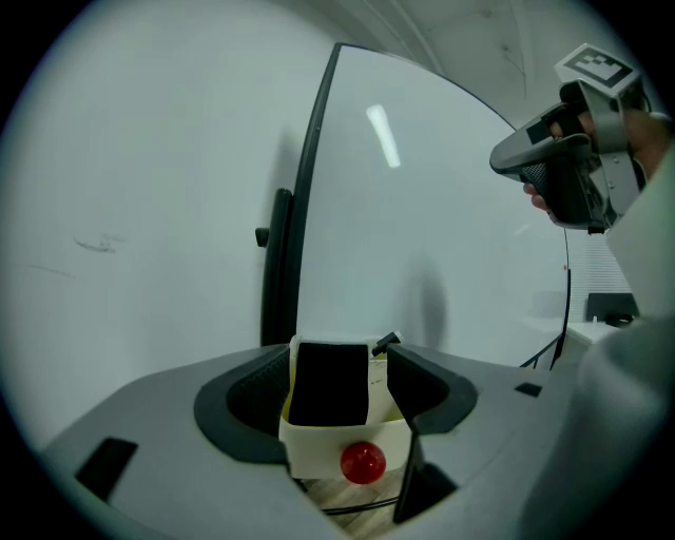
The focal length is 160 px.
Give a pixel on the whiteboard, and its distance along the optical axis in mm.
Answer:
(452, 210), 219 mm

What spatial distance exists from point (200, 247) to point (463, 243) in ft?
1.31

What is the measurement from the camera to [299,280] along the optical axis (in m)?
0.18

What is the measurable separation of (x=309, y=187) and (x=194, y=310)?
0.23 meters

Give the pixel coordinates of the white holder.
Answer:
[315,448]

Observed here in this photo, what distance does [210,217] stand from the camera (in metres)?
0.19

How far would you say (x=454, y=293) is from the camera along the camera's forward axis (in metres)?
0.21

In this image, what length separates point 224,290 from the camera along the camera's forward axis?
0.18 metres

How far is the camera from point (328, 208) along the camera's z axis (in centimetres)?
19.0

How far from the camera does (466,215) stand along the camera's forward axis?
8.82 inches

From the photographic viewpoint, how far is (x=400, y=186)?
0.674 ft

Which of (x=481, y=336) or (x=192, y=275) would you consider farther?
(x=481, y=336)

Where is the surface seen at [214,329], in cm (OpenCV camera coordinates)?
(-17.0, 8.2, 17.7)

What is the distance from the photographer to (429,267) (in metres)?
0.21

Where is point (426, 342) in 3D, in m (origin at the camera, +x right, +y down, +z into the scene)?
(0.127, 0.107, 0.204)

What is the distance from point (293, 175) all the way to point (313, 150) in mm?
45

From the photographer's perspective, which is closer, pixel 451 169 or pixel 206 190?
pixel 206 190

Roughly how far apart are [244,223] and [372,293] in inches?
7.66
